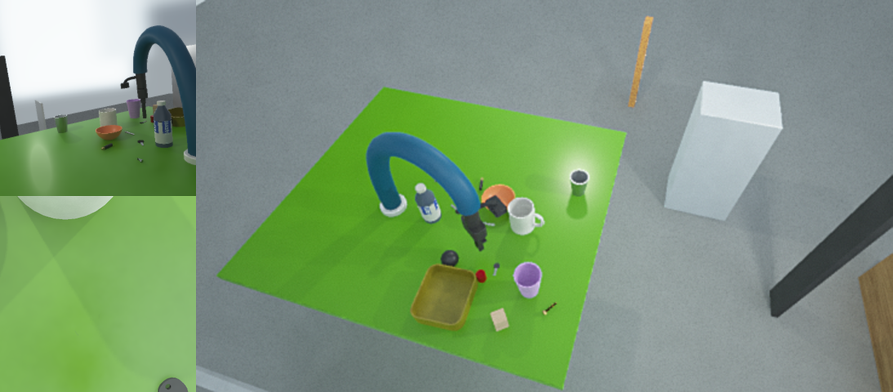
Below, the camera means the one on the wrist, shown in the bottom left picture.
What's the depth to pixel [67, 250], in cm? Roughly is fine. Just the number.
19
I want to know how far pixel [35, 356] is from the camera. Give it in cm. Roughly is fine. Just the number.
19
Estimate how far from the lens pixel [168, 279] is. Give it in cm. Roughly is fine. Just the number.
20
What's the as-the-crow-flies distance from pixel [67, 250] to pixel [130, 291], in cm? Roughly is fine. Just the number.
5
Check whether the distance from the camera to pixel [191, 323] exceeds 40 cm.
no
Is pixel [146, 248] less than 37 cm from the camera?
yes
